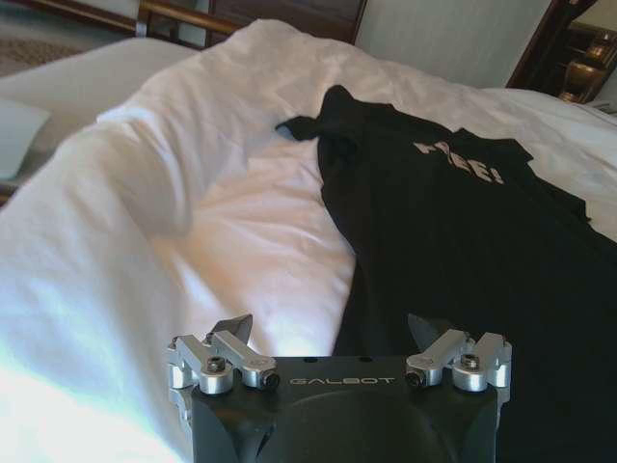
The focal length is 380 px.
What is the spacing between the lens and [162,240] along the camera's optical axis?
31.7 cm

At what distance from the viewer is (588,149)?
1135 mm

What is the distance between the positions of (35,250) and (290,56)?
1.014 m

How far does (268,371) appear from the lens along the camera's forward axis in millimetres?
129

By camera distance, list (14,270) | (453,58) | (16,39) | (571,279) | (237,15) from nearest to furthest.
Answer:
(14,270), (571,279), (16,39), (237,15), (453,58)

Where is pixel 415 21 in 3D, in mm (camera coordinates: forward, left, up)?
(3326, -935, 1894)

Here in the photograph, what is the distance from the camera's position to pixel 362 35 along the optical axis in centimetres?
338.6

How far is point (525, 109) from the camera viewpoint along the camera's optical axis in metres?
1.386

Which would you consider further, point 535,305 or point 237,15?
point 237,15

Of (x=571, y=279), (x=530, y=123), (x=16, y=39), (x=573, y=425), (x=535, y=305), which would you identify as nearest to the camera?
(x=573, y=425)

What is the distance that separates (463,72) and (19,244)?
157.81 inches

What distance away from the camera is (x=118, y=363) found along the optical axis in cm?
21.0

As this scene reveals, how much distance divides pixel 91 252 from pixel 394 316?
0.227 meters

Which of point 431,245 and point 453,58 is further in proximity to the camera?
point 453,58

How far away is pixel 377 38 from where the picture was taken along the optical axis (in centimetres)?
340.2

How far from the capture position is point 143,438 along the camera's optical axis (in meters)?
0.203

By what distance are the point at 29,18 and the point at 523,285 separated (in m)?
3.844

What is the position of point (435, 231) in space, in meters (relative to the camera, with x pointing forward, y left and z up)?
(0.436, -0.144, 0.007)

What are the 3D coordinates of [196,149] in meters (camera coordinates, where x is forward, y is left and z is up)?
(0.421, 0.126, 0.097)

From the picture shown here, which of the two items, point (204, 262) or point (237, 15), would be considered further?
point (237, 15)

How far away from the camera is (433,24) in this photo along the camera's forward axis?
3334mm

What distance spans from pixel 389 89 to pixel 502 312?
2.656ft
